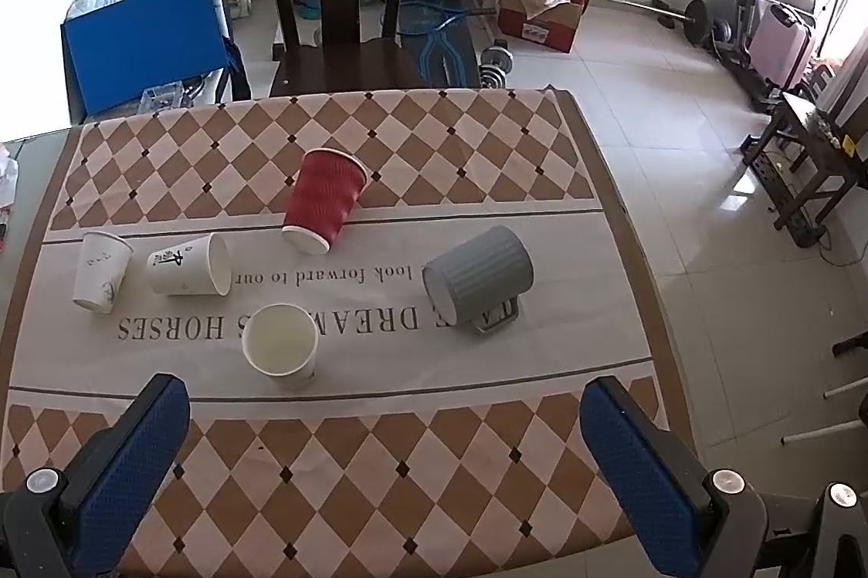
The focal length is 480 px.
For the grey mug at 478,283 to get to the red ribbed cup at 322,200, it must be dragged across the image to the left.
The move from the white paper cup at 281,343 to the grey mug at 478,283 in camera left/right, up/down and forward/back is 0.20 m to the right, 0.06 m up and 0.02 m forward.
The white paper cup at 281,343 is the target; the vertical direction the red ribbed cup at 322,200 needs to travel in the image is down.
